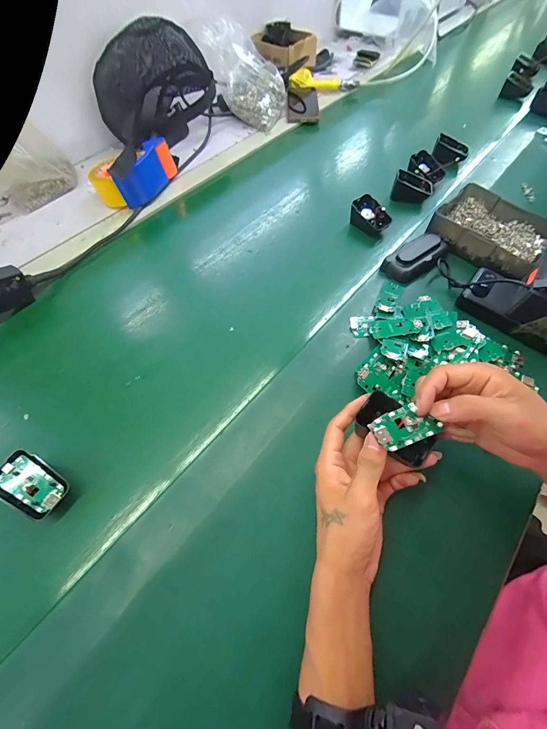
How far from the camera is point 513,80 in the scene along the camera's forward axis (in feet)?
2.49

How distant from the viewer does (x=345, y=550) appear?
0.24 m

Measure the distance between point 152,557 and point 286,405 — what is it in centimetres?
20.0

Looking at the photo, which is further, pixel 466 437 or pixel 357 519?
pixel 466 437

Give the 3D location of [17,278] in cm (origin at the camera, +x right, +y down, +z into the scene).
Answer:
(-36.8, -12.3, 44.5)

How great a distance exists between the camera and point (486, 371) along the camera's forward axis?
263 millimetres

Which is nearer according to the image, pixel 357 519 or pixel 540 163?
pixel 357 519

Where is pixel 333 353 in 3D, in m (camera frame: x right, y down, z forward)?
(0.079, -0.014, 0.404)

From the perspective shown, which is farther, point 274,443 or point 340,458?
point 274,443

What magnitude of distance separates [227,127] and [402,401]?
2.495ft

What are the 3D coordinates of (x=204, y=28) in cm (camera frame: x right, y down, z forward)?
(-13.8, -67.6, 62.3)

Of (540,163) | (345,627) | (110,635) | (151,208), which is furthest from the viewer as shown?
(540,163)

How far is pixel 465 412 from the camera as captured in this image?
25.2 cm

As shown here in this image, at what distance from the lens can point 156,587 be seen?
0.28 metres

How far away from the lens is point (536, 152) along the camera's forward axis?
66.6 centimetres

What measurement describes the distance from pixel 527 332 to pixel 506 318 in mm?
28

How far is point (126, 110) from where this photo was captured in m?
0.65

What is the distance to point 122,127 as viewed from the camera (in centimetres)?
67.2

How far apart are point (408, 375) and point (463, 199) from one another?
0.37 meters

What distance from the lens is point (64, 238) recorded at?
552mm

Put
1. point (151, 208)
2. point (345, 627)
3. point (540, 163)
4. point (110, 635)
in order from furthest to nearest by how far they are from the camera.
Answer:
point (540, 163)
point (151, 208)
point (110, 635)
point (345, 627)

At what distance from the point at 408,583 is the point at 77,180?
2.844 ft

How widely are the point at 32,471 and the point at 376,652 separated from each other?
0.35m
